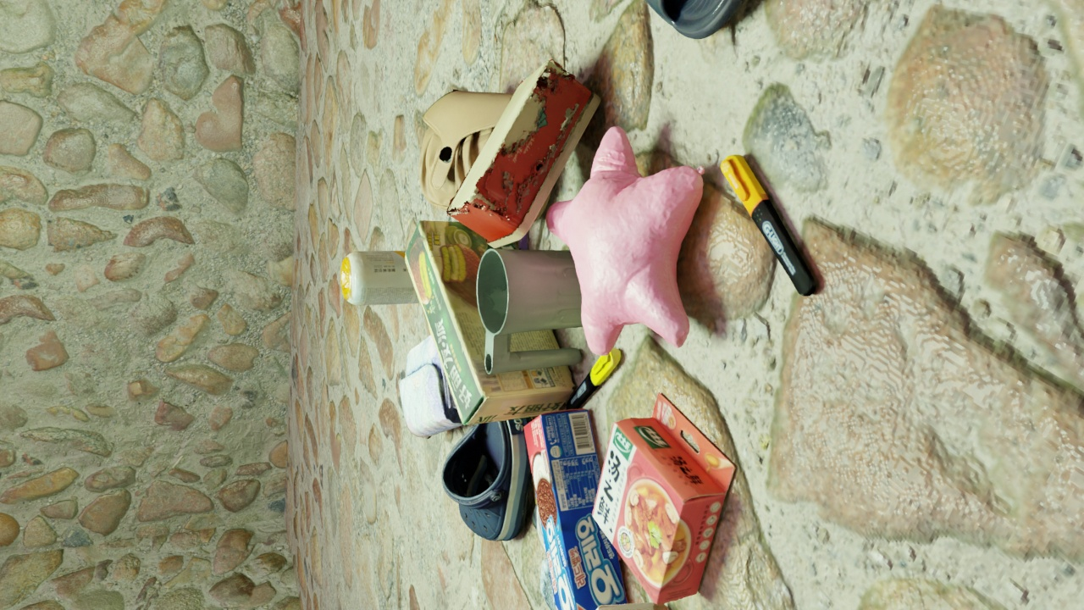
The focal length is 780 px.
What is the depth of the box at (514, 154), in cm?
74.2
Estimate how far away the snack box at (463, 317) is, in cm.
85.8
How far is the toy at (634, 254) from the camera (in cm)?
63.9
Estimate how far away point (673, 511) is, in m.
0.619
